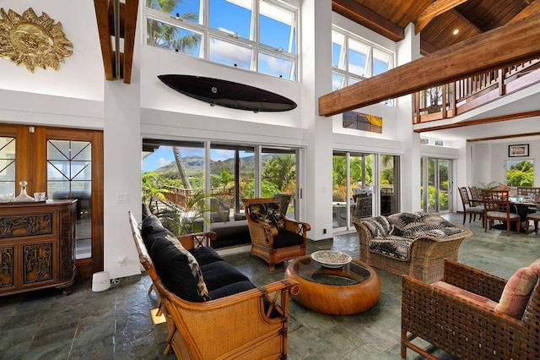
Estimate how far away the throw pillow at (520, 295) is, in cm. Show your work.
Edge pixels: (530, 266), (508, 315)
Physical size ≈ 32.7 cm
Apparent size = √((530 − 508)² + (315 − 266)²) = 54 px
Focal length ≈ 240 px
Distance from the camera = focal length × physical size ÷ apparent size = 240 × 32.7 ÷ 54 = 145.3 cm
